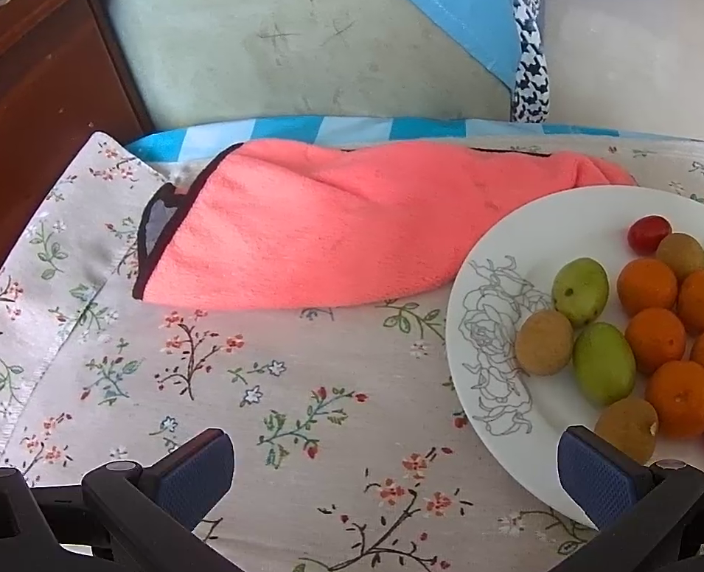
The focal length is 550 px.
[INFO] the floral worktop near 279,383 ↔ the spot at 255,564 distance (metres): 0.089
[INFO] distance from camera to the spot at 375,507 (metres): 0.219
[INFO] the floral worktop near 279,383 camera depth (metres): 0.266
[INFO] farther one between the spot at 46,340 and the spot at 292,103: spot at 292,103
[INFO] depth to the spot at 255,564 (metres): 0.210
[INFO] the spot at 216,329 range from camera (metres): 0.294
[INFO] est. distance the spot at 413,57 to the spot at 406,91 (metres): 0.030
[INFO] the spot at 216,329 to the spot at 46,340 dist (metres): 0.119
